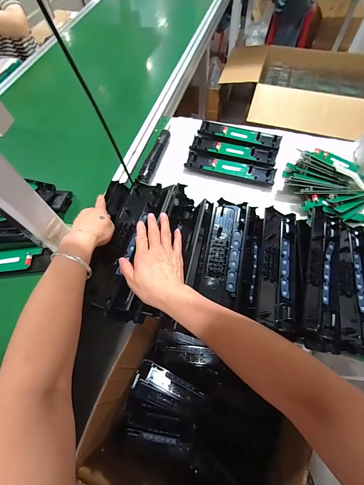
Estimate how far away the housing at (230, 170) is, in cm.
65.8
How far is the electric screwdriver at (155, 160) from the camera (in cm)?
67.8
